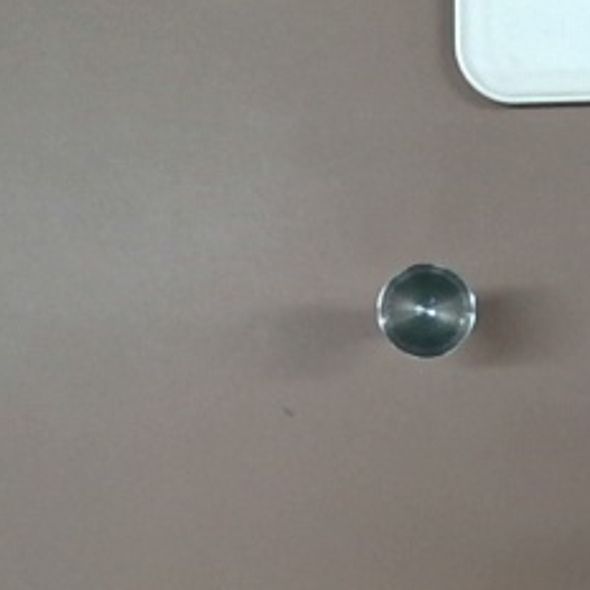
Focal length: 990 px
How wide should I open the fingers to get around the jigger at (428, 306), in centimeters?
About 5.8 cm
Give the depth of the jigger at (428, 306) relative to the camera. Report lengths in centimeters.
About 59.7 cm
